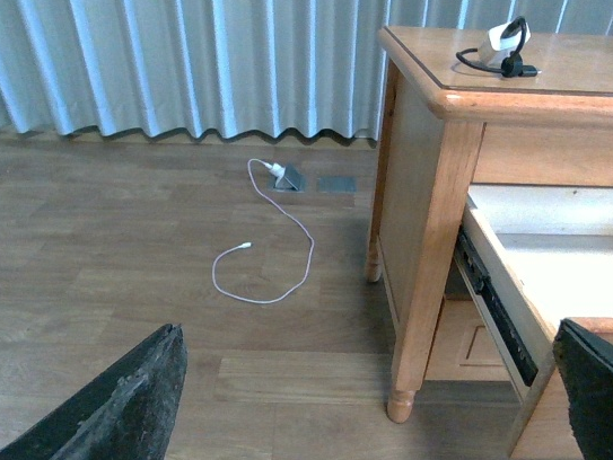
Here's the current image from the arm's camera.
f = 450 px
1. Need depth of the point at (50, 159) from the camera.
approx. 162.8 centimeters
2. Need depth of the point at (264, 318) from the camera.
approx. 90.9 centimeters
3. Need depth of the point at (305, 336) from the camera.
approx. 86.2 centimeters
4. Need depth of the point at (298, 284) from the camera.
approx. 100.5 centimeters
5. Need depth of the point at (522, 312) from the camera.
approx. 35.2 centimeters
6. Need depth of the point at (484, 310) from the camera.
approx. 42.3 centimeters
